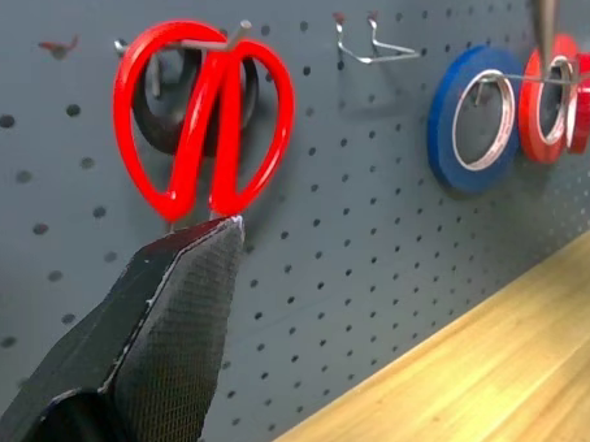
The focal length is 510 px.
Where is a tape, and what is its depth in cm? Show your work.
Position in the image: (478, 64)
Edge pixels: (469, 193), (477, 47)
Span in pixels = √((477 - 469)² + (193 - 47)²) = 146 px
Physical span ≈ 11.4 cm
Depth = focal length × physical span / span in pixels = 510 × 11.4 / 146 = 39.8 cm
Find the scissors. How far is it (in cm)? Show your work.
Position in the image: (218, 79)
Edge pixels: (113, 122), (291, 122)
Span in pixels = 291 - 113 = 178 px
Physical span ≈ 8.1 cm
Depth = focal length × physical span / span in pixels = 510 × 8.1 / 178 = 23.2 cm
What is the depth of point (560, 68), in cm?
45.1
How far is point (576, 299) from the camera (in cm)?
51.2
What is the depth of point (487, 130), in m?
0.424
